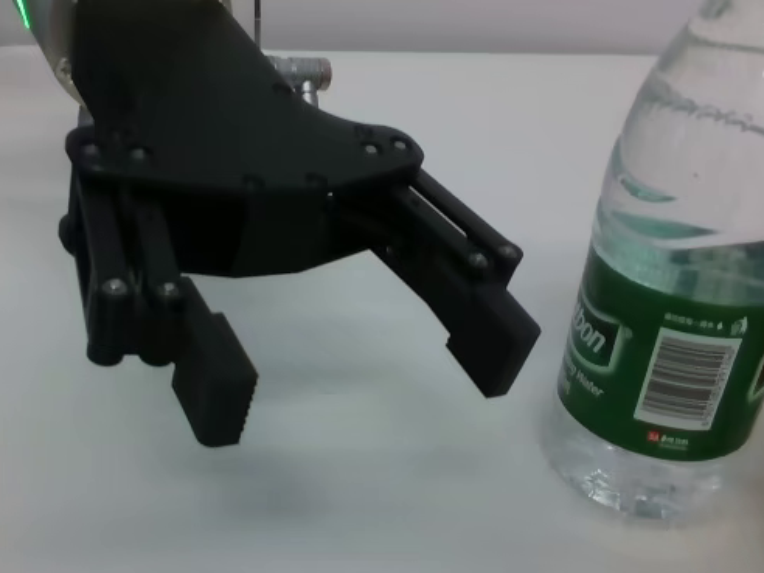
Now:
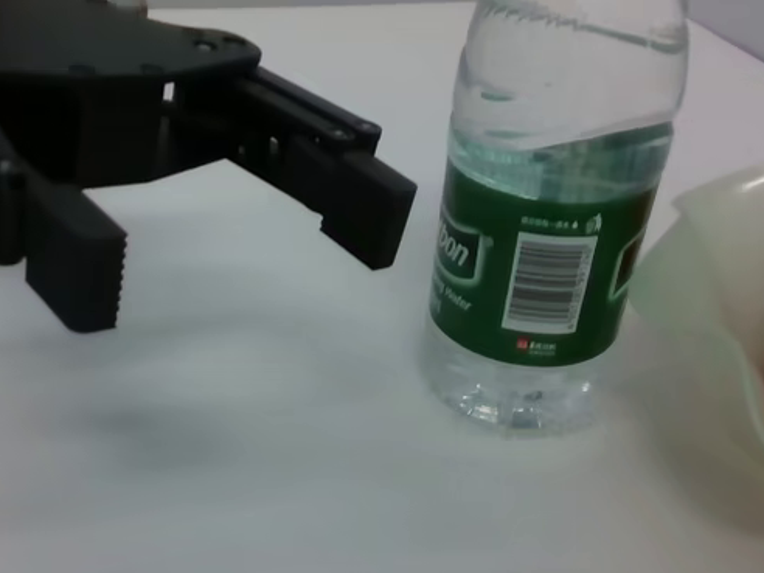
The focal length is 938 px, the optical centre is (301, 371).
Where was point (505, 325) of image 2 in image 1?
[637, 416]
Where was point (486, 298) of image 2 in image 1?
[620, 388]
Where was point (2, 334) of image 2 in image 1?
[137, 371]
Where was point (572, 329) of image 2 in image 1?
[706, 427]
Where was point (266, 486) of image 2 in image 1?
[379, 552]
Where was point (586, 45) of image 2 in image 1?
[747, 152]
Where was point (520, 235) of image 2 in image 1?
[662, 330]
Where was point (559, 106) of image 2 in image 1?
[714, 208]
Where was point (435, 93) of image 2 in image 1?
[572, 150]
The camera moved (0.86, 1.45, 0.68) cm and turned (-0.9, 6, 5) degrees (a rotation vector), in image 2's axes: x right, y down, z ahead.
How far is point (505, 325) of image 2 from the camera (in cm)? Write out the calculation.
Match in image 1: (637, 416)
Lens distortion: small
Corrected for the turn = (637, 416) rotated by (0.9, -6, -5) degrees = (532, 376)
Shift in y = 376 − 325 = 51 px
Pixels from centre = 376 − 371 = 5 px
Depth = (focal length × move down − pixels from centre × move ahead) / shift = (938 × 1.45 − 5 × 0.68) / 51 = (1360.1 − 3.4) / 51 = 1356.7 / 51 = 26.6 cm
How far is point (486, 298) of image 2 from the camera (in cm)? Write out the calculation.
Match in image 1: (620, 388)
Lens distortion: small
Corrected for the turn = (620, 388) rotated by (0.9, -6, -5) degrees = (514, 350)
Shift in y = 350 − 298 = 52 px
Pixels from centre = 350 − 371 = -21 px
Depth = (focal length × move down − pixels from centre × move ahead) / shift = (938 × 1.45 − (-21) × 0.68) / 52 = (1360.1 − (-14.28)) / 52 = 1374.38 / 52 = 26.4 cm
